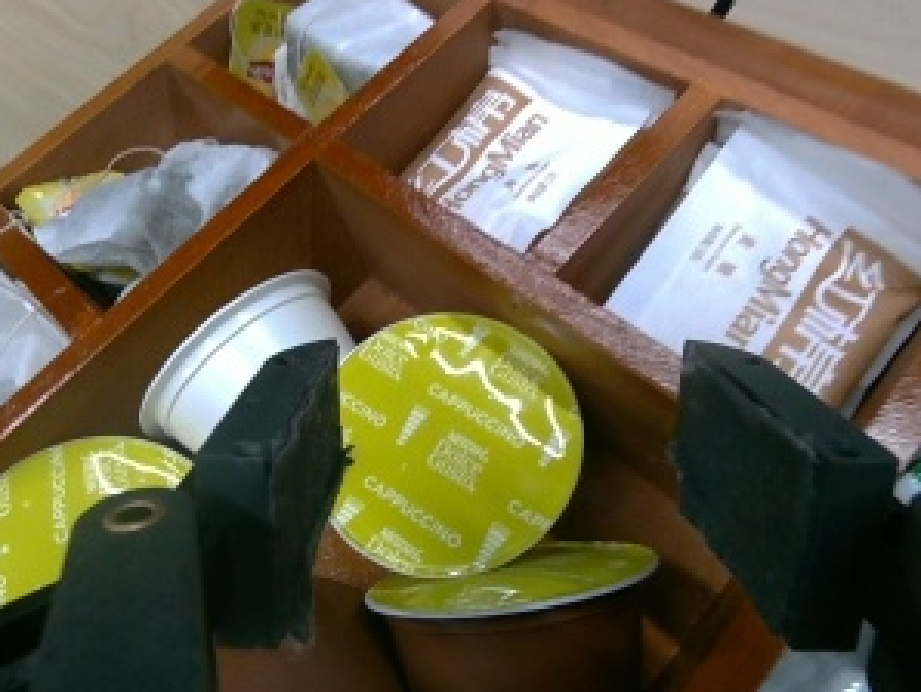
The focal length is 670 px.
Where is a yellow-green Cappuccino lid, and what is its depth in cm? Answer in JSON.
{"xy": [462, 427], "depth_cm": 13.0}
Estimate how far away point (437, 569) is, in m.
0.12
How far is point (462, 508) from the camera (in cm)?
12.4
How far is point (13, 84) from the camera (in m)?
0.27
